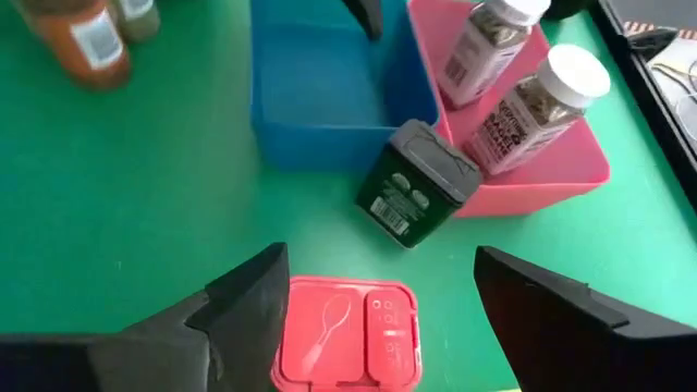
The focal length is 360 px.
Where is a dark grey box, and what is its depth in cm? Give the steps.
Pixel: (417, 182)
Edges: (379, 154), (450, 215)
Apparent size = √((450 − 379)² + (215 − 154)²) = 94 px
Actual size ≈ 5.4 cm
Distance from the camera = focal length × actual size ÷ apparent size = 360 × 5.4 ÷ 94 = 20.7 cm
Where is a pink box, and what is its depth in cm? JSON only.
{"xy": [345, 333], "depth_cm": 14.6}
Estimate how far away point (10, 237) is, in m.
0.21
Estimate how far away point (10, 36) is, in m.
0.27
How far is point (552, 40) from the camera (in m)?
0.43
